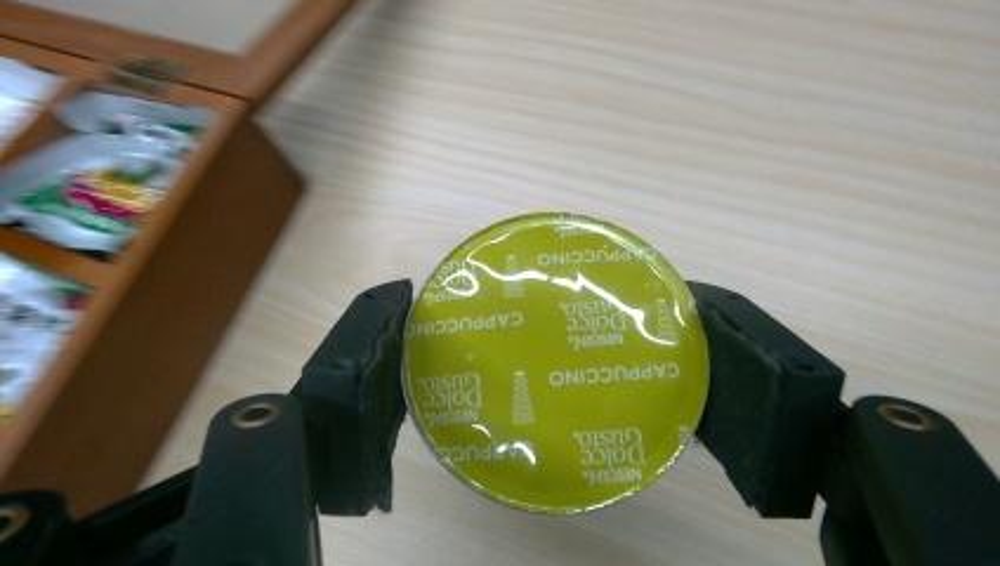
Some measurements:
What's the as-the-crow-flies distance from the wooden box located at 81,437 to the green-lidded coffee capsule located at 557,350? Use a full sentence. The 3D distance between the wooden box located at 81,437 and the green-lidded coffee capsule located at 557,350 comes to 145 millimetres.
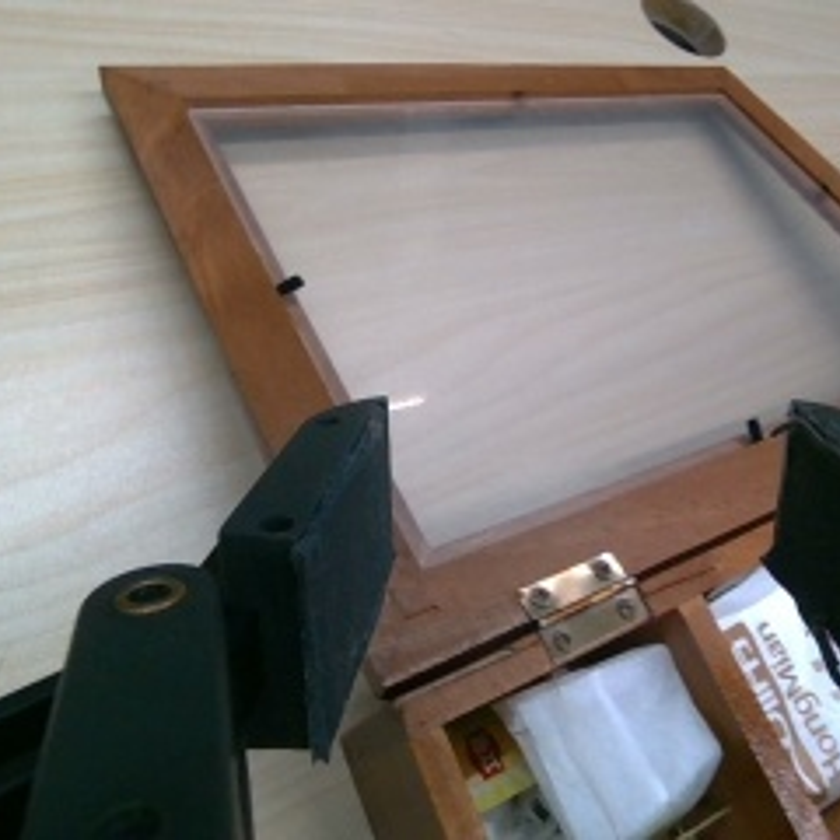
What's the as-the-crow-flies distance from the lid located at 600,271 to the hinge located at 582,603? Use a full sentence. The 3D distance between the lid located at 600,271 and the hinge located at 582,603 comes to 151 millimetres.
